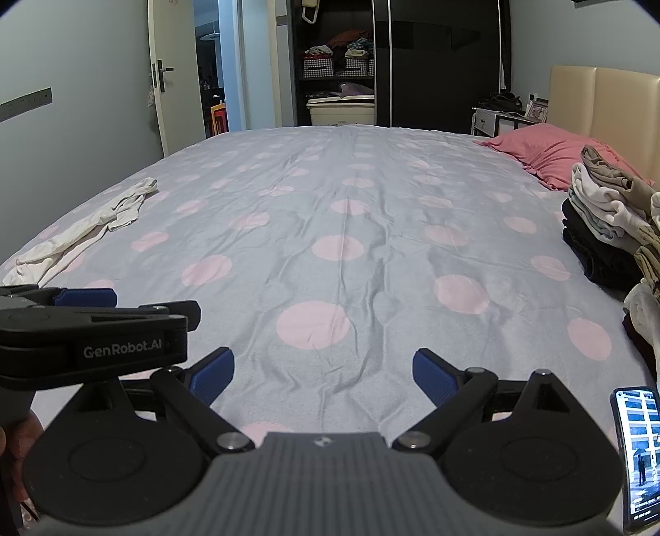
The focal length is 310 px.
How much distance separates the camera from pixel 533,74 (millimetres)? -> 1426 millimetres
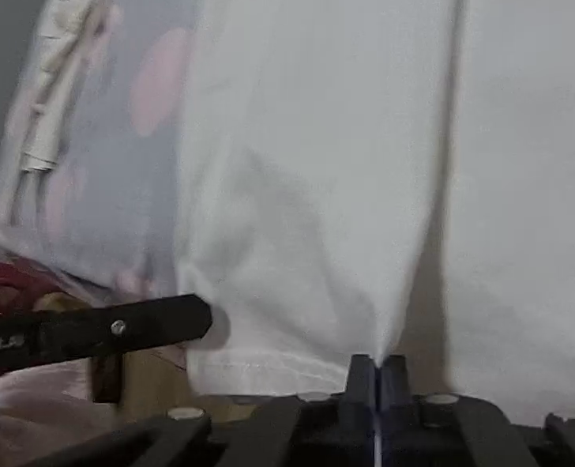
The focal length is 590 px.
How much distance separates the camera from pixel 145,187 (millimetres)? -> 334 millimetres
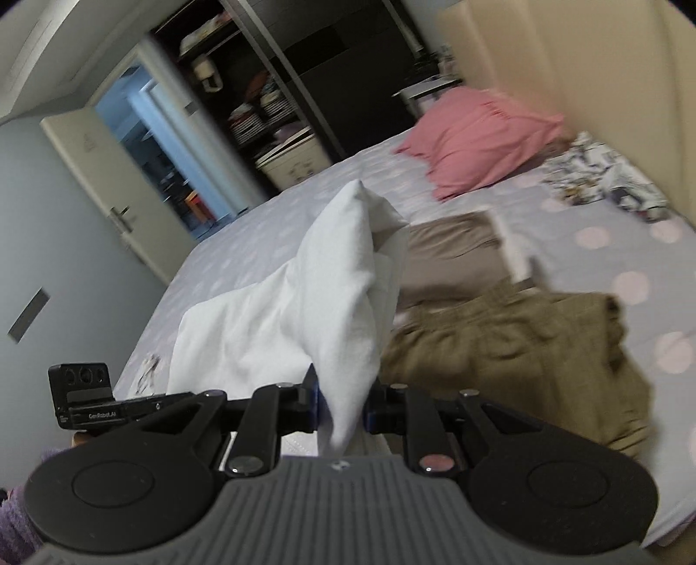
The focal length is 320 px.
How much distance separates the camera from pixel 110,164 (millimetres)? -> 2094 millimetres
